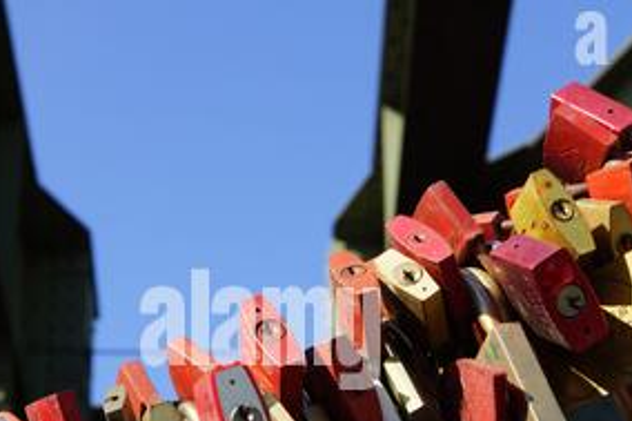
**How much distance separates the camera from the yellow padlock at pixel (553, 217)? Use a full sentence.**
The yellow padlock at pixel (553, 217) has a depth from the camera of 67.4 centimeters.

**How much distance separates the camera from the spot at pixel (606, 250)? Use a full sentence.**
The spot at pixel (606, 250) has a depth from the camera of 67.6 centimeters.

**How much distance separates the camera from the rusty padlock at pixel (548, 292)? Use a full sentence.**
The rusty padlock at pixel (548, 292) has a depth from the camera of 64.9 centimeters.

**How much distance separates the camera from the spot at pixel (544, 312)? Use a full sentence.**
The spot at pixel (544, 312) has a depth from the camera of 65.2 centimeters.

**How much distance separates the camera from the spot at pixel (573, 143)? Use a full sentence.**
The spot at pixel (573, 143) has a depth from the camera of 73.9 centimeters.

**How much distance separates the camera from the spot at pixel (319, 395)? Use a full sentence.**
The spot at pixel (319, 395) has a depth from the camera of 64.8 centimeters.

